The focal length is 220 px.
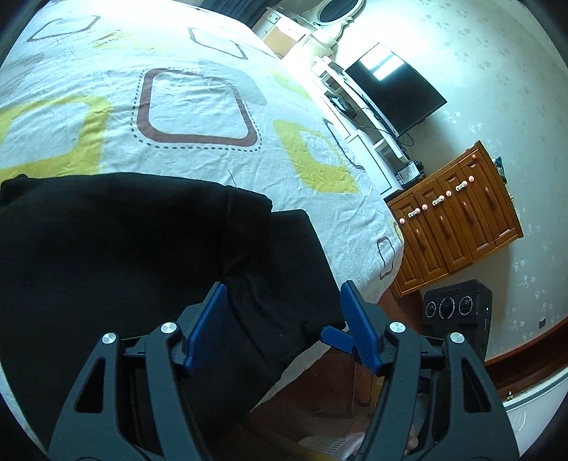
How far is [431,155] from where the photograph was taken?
1342mm

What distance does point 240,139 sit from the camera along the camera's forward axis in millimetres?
314

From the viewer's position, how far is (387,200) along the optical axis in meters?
1.327

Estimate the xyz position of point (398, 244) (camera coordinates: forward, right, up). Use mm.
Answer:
(564, 329, -39)

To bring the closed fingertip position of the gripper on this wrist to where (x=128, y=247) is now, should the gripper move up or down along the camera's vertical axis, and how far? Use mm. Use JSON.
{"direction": "up", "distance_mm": 22}

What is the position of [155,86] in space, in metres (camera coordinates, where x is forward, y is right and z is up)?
(0.248, -0.203, 0.229)

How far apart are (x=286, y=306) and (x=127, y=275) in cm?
14.4

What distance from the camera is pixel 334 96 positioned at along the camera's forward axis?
158.2 centimetres

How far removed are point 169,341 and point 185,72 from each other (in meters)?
0.452

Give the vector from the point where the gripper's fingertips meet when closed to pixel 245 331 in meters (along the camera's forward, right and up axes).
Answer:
(0.040, -0.032, -0.051)

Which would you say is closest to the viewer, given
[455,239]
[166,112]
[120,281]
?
[120,281]

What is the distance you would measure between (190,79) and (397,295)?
156.6 centimetres

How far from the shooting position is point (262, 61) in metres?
0.632

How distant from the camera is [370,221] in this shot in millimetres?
490

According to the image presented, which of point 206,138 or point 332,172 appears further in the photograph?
point 332,172

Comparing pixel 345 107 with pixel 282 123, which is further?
pixel 345 107

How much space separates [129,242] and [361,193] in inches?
20.60

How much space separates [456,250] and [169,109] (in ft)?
4.804

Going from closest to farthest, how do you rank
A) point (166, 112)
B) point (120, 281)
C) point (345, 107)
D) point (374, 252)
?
point (120, 281)
point (166, 112)
point (374, 252)
point (345, 107)

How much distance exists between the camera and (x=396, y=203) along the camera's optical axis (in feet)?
4.129

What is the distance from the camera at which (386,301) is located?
1245 mm

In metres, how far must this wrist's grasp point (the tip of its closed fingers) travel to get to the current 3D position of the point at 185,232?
0.090

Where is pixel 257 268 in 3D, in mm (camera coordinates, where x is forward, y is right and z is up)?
(205, -24, -36)

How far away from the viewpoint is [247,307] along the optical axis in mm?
186

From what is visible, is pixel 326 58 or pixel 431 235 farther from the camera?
pixel 326 58

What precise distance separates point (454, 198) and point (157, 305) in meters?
1.422

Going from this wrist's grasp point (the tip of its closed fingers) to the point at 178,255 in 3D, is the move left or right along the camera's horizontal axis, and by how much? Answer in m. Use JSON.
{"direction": "left", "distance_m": 0.083}
